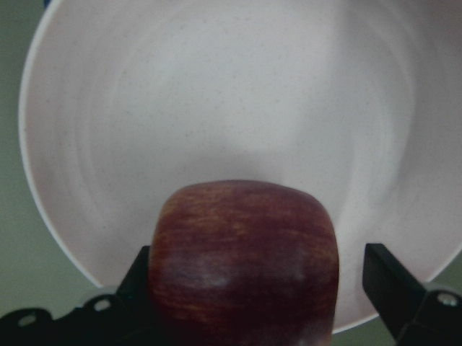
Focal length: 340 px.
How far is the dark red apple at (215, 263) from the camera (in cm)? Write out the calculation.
Real size ≈ 6.3 cm
Edge pixels: (149, 263), (338, 263)
Size in pixels = 338 − 149 = 189 px
Distance from the camera = focal length × real size ÷ size in pixels = 340 × 6.3 ÷ 189 = 11.3 cm
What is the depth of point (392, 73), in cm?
14.3
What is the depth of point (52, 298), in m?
0.21
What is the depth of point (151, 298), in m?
0.11
